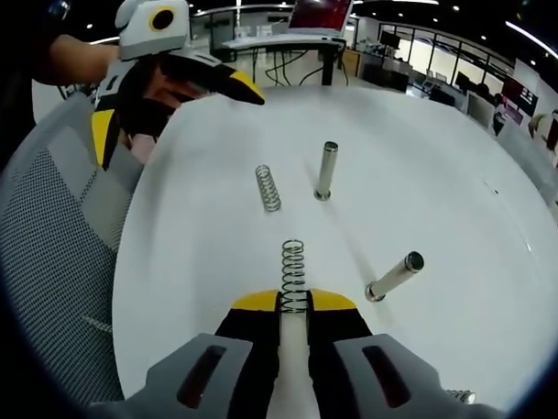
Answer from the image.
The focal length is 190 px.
* **deeper of the spot at pixel (404, 279) and the spot at pixel (433, 89):** spot at pixel (433, 89)
* **the spot at pixel (404, 279) to the spot at pixel (142, 228) dist (centimetres):** 22.9
* **camera range to the spot at pixel (239, 167) (centimetres):** 22.3
* **the spot at pixel (142, 228) depth (from camera) (centimetres):** 16.7
